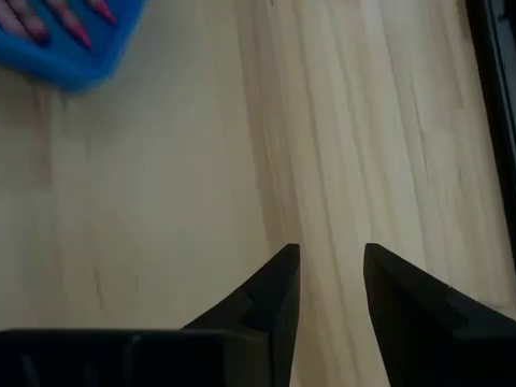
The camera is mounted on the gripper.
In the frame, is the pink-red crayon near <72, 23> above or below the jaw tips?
Above.
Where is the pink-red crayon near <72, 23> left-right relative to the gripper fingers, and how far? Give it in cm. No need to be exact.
13cm to the left.
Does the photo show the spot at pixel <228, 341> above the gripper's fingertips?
No.
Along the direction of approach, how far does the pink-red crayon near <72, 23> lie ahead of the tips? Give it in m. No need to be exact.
About 0.10m.
